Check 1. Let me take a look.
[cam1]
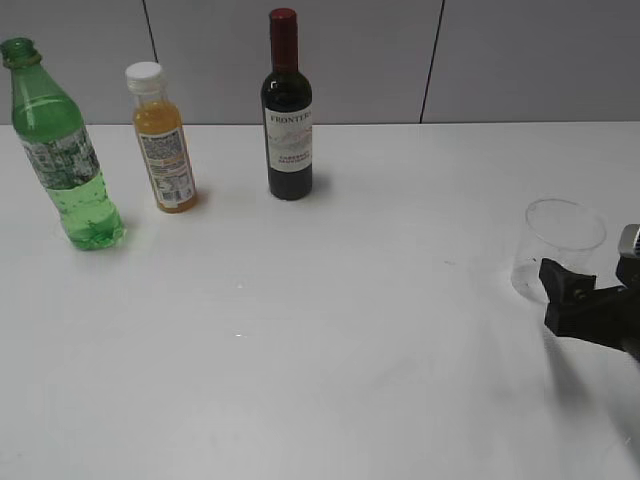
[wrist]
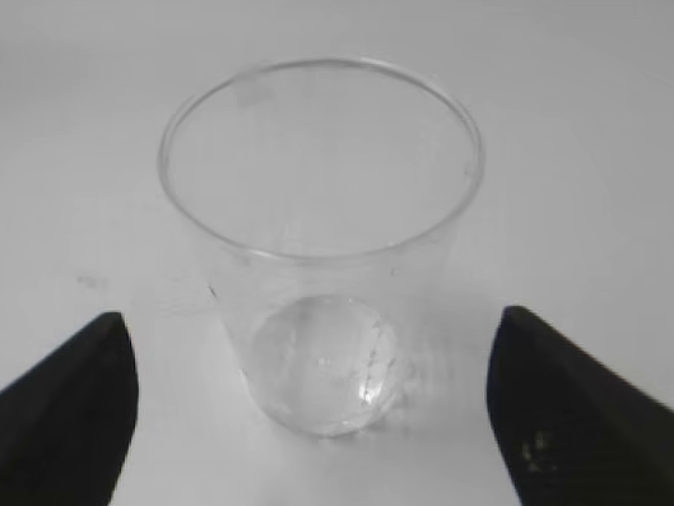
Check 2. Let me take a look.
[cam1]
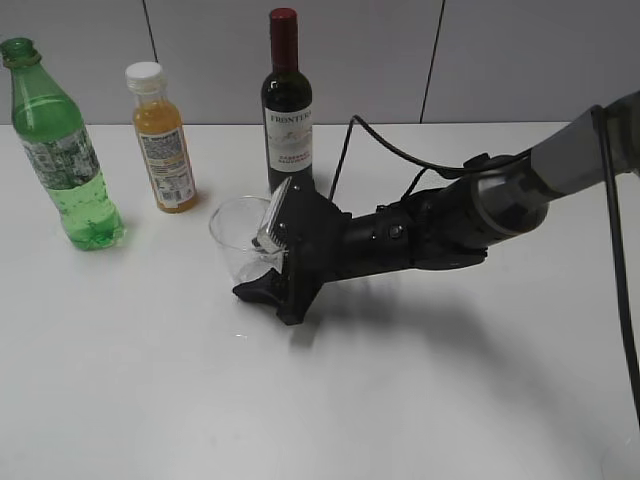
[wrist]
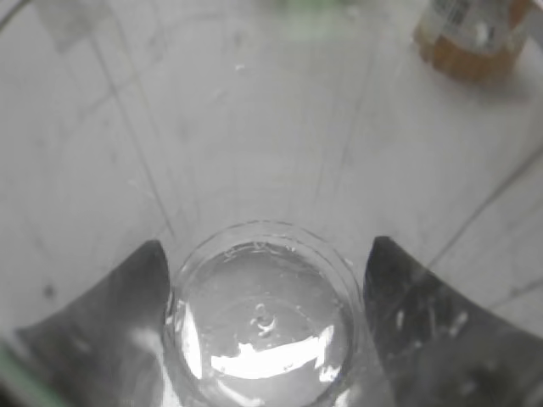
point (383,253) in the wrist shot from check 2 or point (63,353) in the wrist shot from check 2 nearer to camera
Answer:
Point (63,353) in the wrist shot from check 2
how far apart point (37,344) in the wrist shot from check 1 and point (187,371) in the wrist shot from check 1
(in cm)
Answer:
5.2 centimetres
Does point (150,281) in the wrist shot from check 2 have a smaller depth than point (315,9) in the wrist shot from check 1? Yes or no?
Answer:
Yes
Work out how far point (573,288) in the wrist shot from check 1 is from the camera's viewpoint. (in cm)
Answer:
22.7 centimetres
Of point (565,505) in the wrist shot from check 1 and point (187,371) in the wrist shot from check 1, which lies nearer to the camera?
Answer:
Point (565,505) in the wrist shot from check 1
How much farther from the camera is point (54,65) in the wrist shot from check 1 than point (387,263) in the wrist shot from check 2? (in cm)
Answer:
21.6 centimetres
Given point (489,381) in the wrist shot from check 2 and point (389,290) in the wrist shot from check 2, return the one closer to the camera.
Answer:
Point (489,381) in the wrist shot from check 2
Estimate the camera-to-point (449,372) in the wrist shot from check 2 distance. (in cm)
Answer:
7.2 centimetres
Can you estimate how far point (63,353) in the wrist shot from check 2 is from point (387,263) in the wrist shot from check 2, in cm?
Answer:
7.3 centimetres
